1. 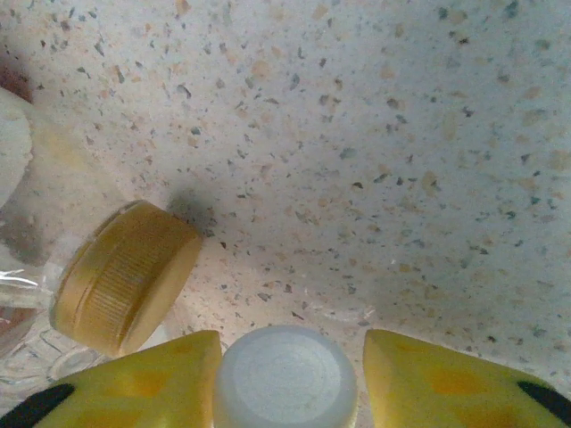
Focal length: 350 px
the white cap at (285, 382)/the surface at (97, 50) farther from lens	the surface at (97, 50)
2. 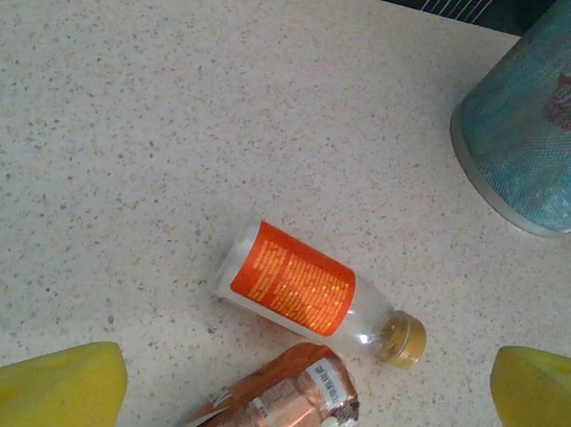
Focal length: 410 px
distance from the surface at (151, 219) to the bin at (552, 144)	36.6cm
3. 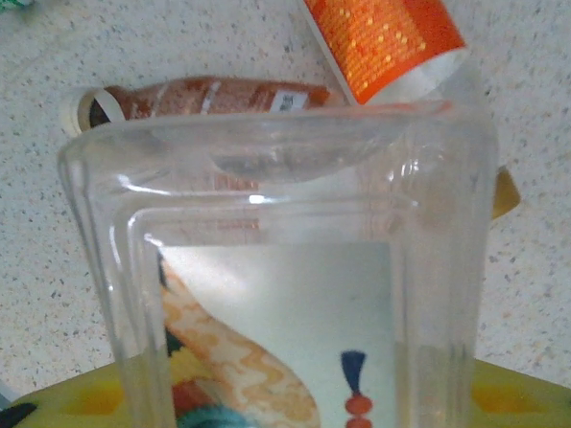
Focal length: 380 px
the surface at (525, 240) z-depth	19.4cm
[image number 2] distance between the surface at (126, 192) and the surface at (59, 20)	17.5cm
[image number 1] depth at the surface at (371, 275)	9.4cm
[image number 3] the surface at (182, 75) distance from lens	24.2cm
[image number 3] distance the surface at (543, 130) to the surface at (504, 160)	2.6cm
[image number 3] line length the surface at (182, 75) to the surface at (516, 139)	20.1cm
